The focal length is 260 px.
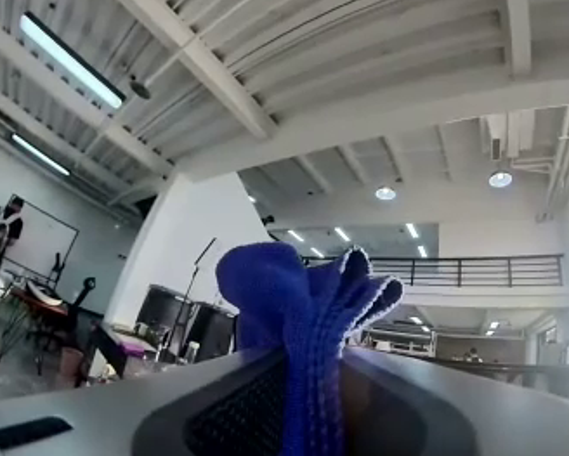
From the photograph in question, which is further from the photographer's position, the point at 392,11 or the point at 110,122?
the point at 110,122

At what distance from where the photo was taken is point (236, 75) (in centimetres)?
186.0

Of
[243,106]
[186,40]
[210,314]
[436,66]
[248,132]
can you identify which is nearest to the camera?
[436,66]

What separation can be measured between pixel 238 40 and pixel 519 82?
6.001 feet

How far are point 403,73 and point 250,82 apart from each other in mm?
1146

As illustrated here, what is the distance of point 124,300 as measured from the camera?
256.8 cm

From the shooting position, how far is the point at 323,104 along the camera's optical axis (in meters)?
1.93

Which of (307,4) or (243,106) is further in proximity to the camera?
(243,106)

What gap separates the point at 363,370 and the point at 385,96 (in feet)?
6.25

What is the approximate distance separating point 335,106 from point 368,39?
0.58 metres

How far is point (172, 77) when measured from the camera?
2032mm

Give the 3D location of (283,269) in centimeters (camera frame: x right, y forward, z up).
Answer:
(0.0, 11.2, -1.8)

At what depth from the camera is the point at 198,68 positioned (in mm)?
1633

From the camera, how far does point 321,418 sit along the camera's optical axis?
84 millimetres

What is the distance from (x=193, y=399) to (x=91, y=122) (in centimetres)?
366.0

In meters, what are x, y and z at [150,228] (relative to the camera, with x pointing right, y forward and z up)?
(-1.533, 2.863, -0.009)

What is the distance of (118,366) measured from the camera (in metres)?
1.40

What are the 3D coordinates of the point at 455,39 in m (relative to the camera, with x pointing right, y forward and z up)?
(0.986, 1.138, 1.119)

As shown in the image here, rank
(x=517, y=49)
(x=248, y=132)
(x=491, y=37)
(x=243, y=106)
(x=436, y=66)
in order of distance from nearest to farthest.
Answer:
(x=517, y=49) → (x=491, y=37) → (x=436, y=66) → (x=243, y=106) → (x=248, y=132)

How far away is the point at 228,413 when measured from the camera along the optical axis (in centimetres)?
7.1

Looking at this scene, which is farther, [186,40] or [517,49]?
[186,40]

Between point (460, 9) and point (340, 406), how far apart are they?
179.8 cm

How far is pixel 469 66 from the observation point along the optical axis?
4.054ft
